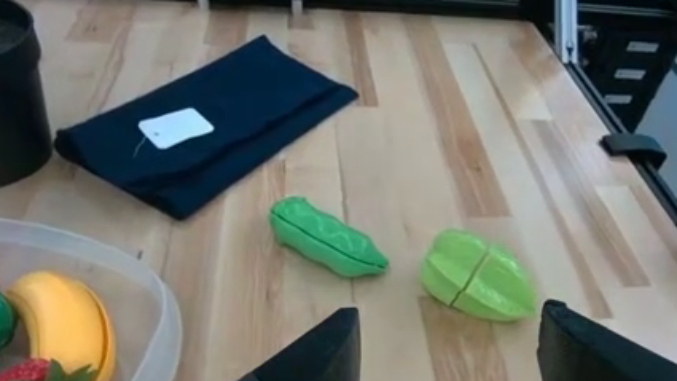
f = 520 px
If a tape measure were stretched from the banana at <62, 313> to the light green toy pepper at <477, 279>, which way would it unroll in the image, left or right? right
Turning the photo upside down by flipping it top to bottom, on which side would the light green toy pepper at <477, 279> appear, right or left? right
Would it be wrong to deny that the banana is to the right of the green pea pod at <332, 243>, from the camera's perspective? no
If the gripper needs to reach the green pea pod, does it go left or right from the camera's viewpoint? left
